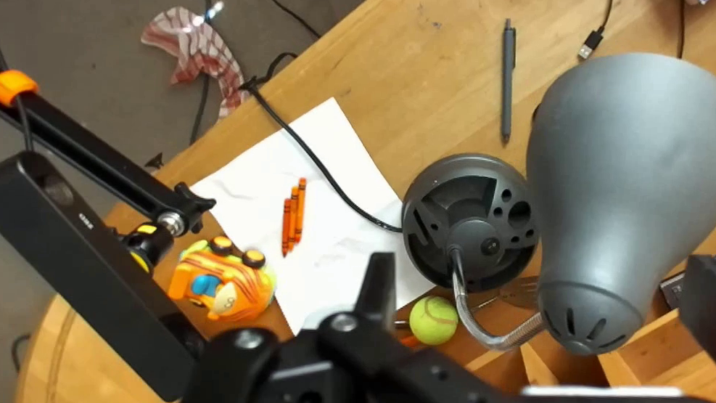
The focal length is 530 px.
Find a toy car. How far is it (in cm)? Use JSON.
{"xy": [224, 281], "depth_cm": 64.7}
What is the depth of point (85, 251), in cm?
29.6
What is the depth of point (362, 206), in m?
0.665
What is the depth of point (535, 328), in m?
0.379
